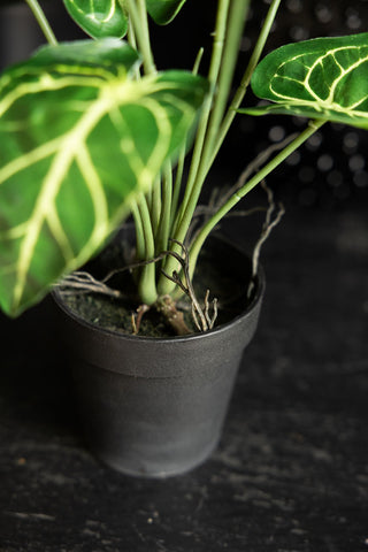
the leaf stem seen at (248, 188) to the black plant pot seen at (156, 389) straight line ... 0.129 m.
the black plant pot seen at (156, 389) width ... 0.115 m.
